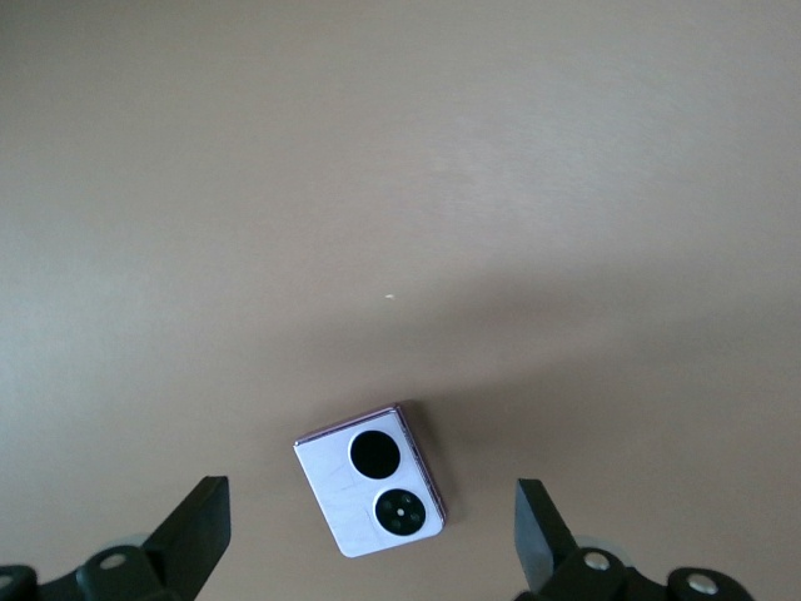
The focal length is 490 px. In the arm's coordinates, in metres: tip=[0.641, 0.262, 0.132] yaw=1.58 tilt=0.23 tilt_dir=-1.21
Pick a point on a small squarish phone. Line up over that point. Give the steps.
Small squarish phone: at (371, 481)
Going straight down, the gripper lands at: (437, 369)
Gap right in the image ≈ -0.040 m
Gap up in the image ≈ -0.070 m
Image right, in the arm's axes = (cos(yaw), sin(yaw)) = (cos(1.58), sin(1.58)) = (-0.009, 1.000)
Image up, in the arm's axes = (-sin(yaw), cos(yaw)) = (-1.000, -0.009)
Move = gap right × image right + gap up × image up = -0.040 × (-0.009, 1.000) + (-0.070) × (-1.000, -0.009) = (0.070, -0.039) m
Target = tip + move = (0.641, 0.262) + (0.070, -0.039) = (0.711, 0.223) m
Distance to move = √(0.070² + (-0.039)²) = 0.080 m
Already lined up (within 0.02 m)? 0.080 ≥ 0.02, so no
